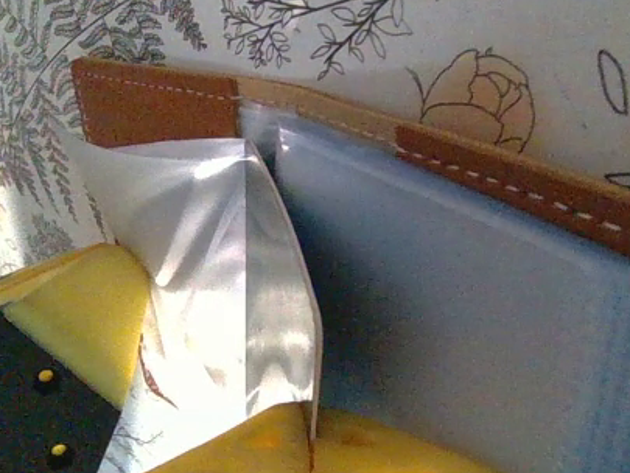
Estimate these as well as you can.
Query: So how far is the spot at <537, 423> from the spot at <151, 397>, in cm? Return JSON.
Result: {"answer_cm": 14.3}
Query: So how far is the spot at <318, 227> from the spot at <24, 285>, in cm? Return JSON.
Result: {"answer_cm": 8.4}
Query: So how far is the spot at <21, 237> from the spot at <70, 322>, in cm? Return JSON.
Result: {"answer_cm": 11.8}
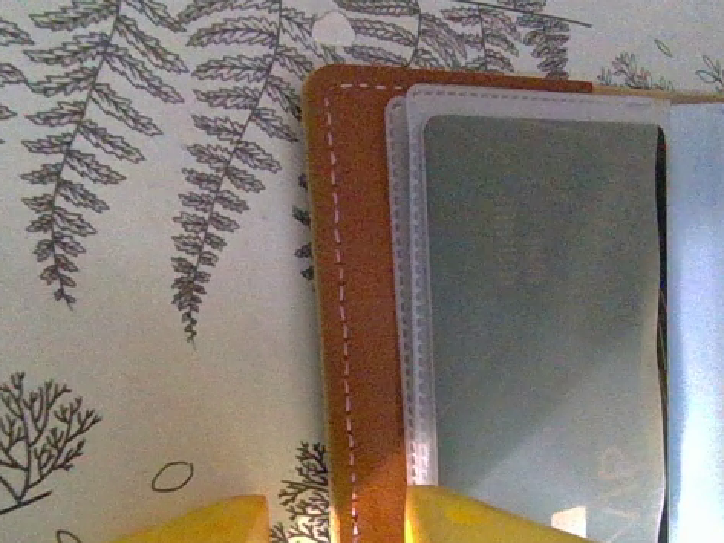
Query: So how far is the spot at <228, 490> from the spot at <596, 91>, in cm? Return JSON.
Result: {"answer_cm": 10.4}
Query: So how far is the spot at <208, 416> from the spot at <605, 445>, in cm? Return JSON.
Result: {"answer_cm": 7.7}
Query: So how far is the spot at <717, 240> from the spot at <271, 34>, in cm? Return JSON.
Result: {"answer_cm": 10.2}
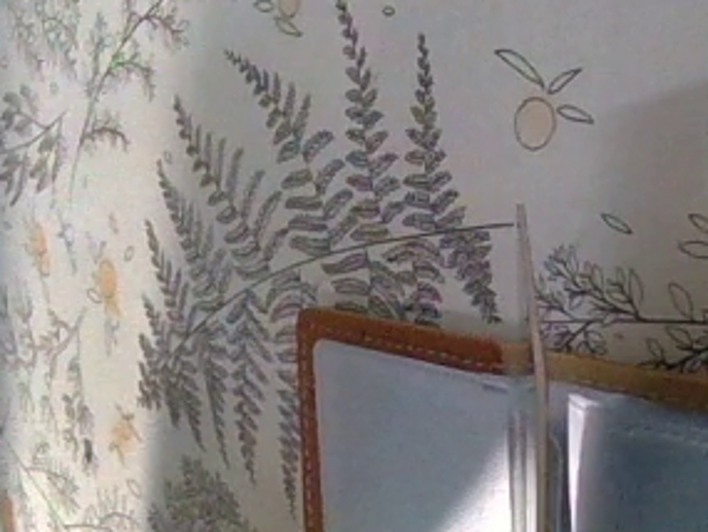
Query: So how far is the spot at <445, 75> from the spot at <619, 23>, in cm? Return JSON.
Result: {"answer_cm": 3.8}
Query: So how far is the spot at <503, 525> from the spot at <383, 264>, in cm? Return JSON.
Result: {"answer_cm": 5.3}
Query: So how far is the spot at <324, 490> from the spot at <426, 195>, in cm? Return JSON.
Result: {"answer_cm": 6.5}
